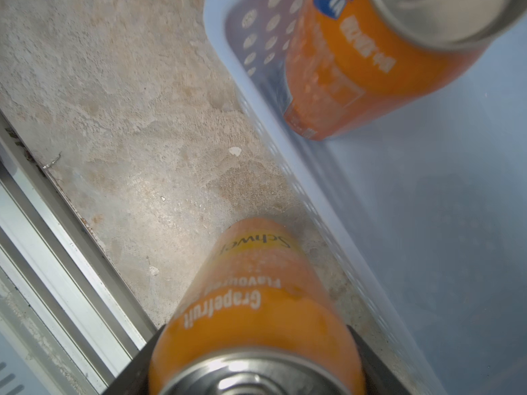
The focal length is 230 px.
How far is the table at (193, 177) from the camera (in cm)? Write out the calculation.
True size ≈ 15.1 cm
Opposite edges: (99, 245), (256, 134)
Apparent size = √((256 − 99)² + (245 − 134)²) = 192 px
Distance = focal length × true size ÷ apparent size = 230 × 15.1 ÷ 192 = 18.1 cm
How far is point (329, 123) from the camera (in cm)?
12.6
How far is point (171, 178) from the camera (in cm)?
18.0
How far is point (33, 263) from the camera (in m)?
0.181
